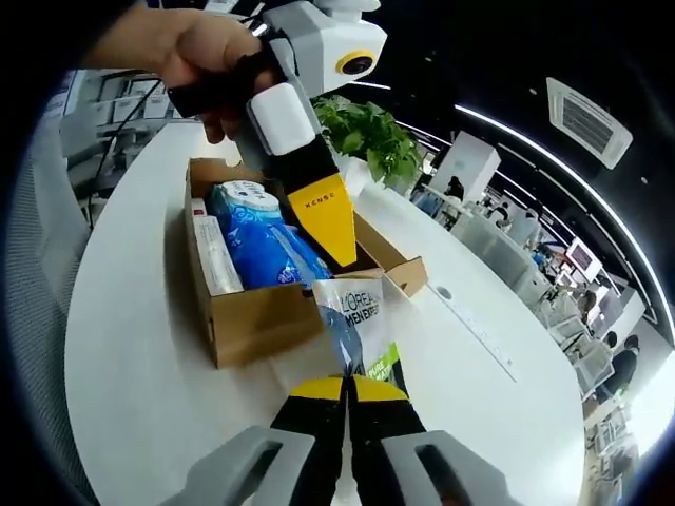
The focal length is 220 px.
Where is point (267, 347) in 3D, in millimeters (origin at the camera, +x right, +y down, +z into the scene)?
(-68, 64, 171)

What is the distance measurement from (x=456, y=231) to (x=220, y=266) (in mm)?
3228

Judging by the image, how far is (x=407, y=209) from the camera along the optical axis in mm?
937

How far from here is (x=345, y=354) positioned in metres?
0.114

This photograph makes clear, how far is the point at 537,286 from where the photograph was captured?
2.055 meters

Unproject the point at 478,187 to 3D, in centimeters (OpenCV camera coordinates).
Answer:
(326.3, -212.0, 461.5)

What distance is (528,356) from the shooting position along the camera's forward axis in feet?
1.294

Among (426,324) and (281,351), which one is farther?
(426,324)

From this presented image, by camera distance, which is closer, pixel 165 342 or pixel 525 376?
pixel 165 342

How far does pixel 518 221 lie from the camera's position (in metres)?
2.049

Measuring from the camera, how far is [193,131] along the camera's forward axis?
0.748m

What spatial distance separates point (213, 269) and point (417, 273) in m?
0.219

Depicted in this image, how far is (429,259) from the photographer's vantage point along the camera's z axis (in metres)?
0.552

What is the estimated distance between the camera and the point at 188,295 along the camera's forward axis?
0.188m

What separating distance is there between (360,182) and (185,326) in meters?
0.637

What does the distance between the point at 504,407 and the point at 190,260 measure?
0.482 metres

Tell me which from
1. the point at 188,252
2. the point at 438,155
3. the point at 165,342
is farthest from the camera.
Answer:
the point at 438,155

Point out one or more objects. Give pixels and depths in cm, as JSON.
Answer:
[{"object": "potted plant", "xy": [364, 132], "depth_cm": 53.7}, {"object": "wipe packs", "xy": [264, 247], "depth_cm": 20.9}, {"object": "sachet", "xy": [359, 312], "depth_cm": 12.6}, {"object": "box", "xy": [264, 320], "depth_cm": 14.3}]
